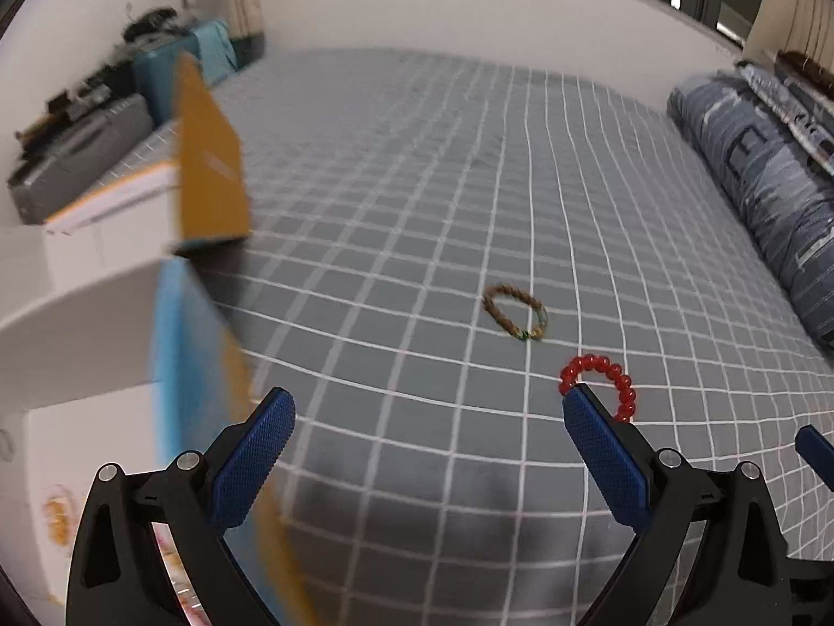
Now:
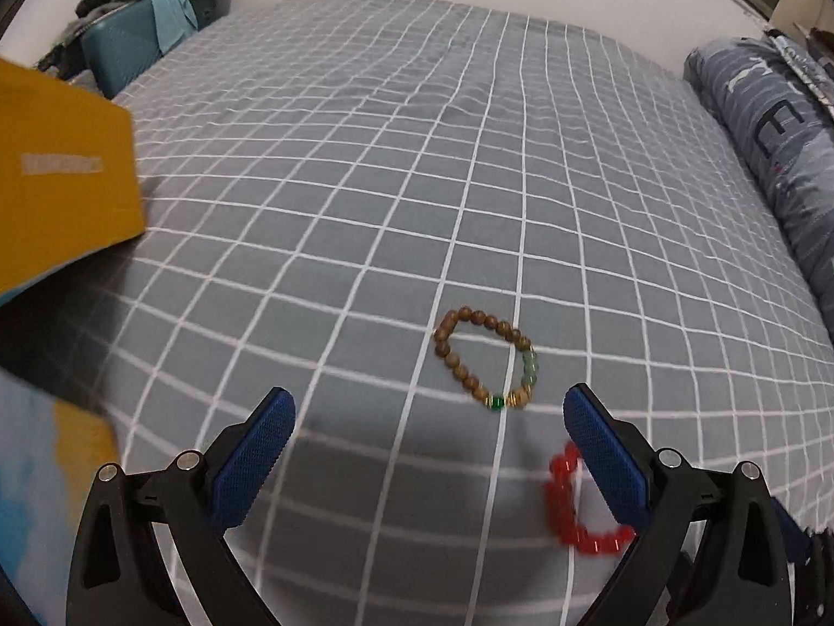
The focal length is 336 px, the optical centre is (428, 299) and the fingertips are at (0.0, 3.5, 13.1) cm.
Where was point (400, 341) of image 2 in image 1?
[461, 302]
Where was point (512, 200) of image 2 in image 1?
[524, 225]
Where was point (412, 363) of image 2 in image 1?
[470, 314]
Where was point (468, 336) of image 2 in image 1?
[502, 301]
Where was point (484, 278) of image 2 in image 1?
[510, 269]
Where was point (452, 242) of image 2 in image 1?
[487, 249]
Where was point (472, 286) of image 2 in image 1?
[503, 272]
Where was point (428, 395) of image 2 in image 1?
[482, 331]
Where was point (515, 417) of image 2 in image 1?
[536, 347]
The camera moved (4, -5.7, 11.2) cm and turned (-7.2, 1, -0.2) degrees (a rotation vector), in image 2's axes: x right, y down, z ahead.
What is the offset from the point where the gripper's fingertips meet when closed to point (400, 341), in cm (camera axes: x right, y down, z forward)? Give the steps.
In image 1: (461, 302)
Lens distortion: small
Corrected for the turn = (461, 302) rotated by (7.2, -1, 0.2) degrees = (455, 260)
Shift in y = 260 - 341 = -81 px
Pixels from centre = 260 - 299 = -39 px
Depth = (focal length * move down - pixels from centre * move ahead) / shift = (336 * (-5.7) - (-39) * 11.2) / (-81) = (-1915.2 - (-436.8)) / (-81) = -1478.4 / (-81) = 18.3 cm
Right of the camera = (x - centre x) * depth / focal length = (400 - 428) * 18.3 / 336 = -1.5 cm
Down from the camera = (y - centre y) * depth / focal length = (341 - 299) * 18.3 / 336 = 2.3 cm
From the fingertips = (right, down, depth) - fingertips = (-1.5, 2.3, 18.3) - (0.0, 3.5, 13.1) = (-1.5, -1.2, 5.2) cm
Would the fingertips close on that exact spot? no
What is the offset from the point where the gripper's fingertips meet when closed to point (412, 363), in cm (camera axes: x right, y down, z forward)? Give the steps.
In image 1: (470, 314)
Lens distortion: small
Corrected for the turn = (470, 314) rotated by (7.2, -1, 0.2) degrees = (464, 272)
Shift in y = 272 - 363 = -91 px
Pixels from centre = 272 - 299 = -27 px
Depth = (focal length * move down - pixels from centre * move ahead) / shift = (336 * (-5.7) - (-27) * 11.2) / (-91) = (-1915.2 - (-302.4)) / (-91) = -1612.8 / (-91) = 17.7 cm
Right of the camera = (x - centre x) * depth / focal length = (412 - 428) * 17.7 / 336 = -0.8 cm
Down from the camera = (y - centre y) * depth / focal length = (363 - 299) * 17.7 / 336 = 3.4 cm
From the fingertips = (right, down, depth) - fingertips = (-0.8, 3.4, 17.7) - (0.0, 3.5, 13.1) = (-0.8, -0.1, 4.6) cm
Would the fingertips close on that exact spot? no
